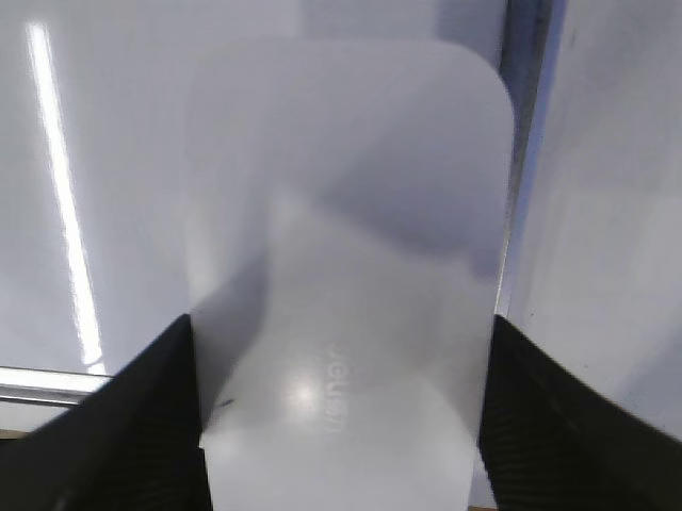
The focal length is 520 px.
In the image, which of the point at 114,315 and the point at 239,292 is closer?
the point at 239,292

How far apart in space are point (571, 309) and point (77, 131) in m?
0.218

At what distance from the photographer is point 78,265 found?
0.234m

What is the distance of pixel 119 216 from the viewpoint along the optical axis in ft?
0.731

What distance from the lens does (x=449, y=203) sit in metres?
0.097

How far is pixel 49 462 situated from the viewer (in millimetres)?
66

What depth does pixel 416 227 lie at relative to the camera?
3.84 inches

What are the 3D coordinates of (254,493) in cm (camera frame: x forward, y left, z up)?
(11.8, 2.0, -5.8)

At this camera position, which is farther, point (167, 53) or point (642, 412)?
point (642, 412)

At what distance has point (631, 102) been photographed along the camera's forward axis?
0.191m

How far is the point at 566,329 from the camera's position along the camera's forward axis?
23.3 centimetres

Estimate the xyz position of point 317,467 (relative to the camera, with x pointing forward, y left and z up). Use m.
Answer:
(0.115, 0.006, -0.051)

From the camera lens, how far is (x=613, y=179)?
0.667 ft

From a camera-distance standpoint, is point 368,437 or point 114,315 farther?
point 114,315

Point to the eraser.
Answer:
[346,245]

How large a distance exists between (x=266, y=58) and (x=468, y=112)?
0.036 metres

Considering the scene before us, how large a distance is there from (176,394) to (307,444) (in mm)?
33
